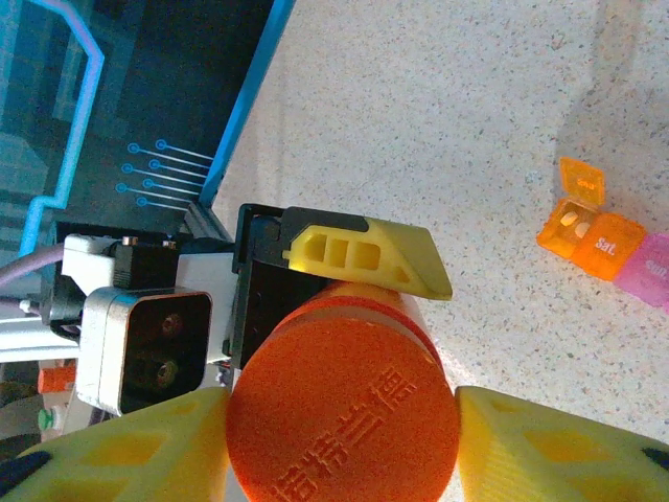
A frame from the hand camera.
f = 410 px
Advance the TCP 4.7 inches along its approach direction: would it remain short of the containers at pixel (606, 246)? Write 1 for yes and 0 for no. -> 1
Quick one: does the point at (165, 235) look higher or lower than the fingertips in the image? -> higher
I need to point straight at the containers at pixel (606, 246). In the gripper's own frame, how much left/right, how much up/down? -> 171 millimeters right; 38 millimeters down
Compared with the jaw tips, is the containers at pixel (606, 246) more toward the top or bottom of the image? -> top
